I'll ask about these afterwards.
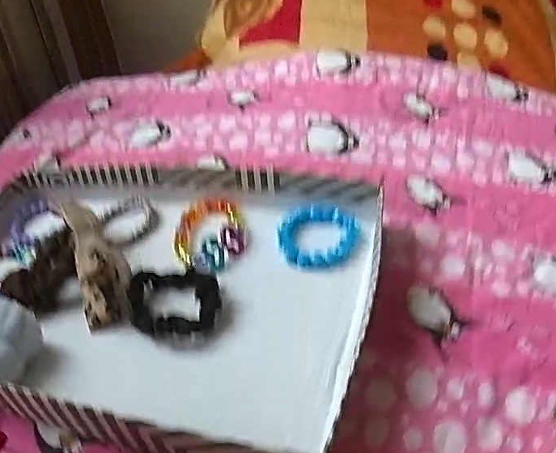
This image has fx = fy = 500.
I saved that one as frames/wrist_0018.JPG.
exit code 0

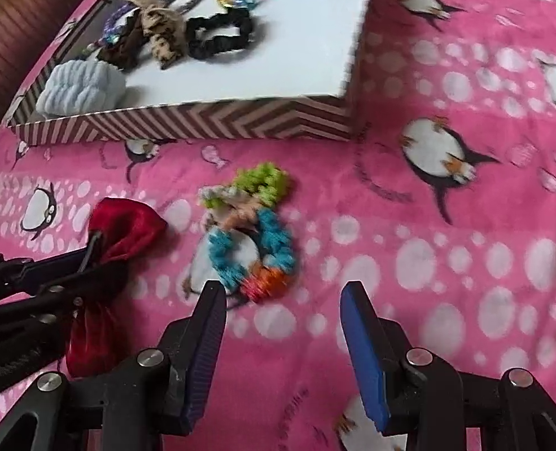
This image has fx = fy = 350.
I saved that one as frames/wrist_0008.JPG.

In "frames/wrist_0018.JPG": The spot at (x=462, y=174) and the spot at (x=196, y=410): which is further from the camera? The spot at (x=462, y=174) is further.
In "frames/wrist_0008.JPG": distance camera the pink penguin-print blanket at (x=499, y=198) It's roughly 14.3 cm from the lens.
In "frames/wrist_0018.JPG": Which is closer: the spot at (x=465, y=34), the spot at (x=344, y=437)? The spot at (x=344, y=437), I think.
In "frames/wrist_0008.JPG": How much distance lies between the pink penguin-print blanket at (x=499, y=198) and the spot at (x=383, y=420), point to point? Just about 12.6 cm.
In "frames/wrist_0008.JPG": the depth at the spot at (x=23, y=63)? Approximately 46.4 cm.
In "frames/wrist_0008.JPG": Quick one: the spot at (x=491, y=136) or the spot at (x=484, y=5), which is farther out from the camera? The spot at (x=484, y=5) is the farther one.
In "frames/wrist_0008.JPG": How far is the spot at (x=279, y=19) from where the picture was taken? Maybe 23.9 cm.
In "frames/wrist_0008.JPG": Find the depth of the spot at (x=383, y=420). The spot at (x=383, y=420) sits about 6.6 cm away.
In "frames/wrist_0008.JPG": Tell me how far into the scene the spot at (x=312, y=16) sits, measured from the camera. That's 23.0 cm.
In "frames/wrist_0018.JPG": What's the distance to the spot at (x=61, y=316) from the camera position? Somewhere near 31.2 cm.
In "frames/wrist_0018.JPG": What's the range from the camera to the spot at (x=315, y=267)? About 33.6 cm from the camera.
